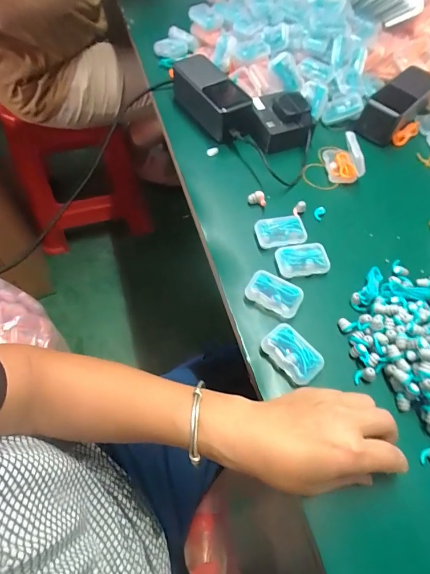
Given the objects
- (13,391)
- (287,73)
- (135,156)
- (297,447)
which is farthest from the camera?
(135,156)

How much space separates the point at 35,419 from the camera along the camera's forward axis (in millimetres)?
282

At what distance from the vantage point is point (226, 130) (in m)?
0.452

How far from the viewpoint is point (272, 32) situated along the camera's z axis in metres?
0.509

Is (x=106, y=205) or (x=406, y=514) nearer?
(x=406, y=514)

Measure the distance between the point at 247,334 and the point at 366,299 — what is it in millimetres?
127

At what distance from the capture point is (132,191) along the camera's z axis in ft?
4.080

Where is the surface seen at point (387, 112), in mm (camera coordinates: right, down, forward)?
(224, -226, 454)

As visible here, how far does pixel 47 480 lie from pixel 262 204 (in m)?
0.344

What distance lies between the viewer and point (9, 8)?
2.059 feet

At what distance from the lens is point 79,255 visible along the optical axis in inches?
49.74

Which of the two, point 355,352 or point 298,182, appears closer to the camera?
point 355,352

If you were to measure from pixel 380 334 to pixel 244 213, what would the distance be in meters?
0.200

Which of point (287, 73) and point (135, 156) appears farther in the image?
point (135, 156)

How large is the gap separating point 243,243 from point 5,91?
28.89 inches

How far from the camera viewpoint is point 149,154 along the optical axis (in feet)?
3.429

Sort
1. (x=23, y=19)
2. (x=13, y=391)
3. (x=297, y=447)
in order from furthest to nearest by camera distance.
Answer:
(x=23, y=19) > (x=13, y=391) > (x=297, y=447)

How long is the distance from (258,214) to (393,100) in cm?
28.0

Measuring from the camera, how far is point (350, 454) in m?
0.237

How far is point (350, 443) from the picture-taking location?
239mm

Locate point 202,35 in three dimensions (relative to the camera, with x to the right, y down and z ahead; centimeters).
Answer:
(-1.9, -38.7, 53.8)

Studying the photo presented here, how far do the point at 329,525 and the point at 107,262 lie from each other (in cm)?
110.4

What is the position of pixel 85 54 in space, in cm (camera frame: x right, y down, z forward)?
(-28.8, -51.5, 77.7)
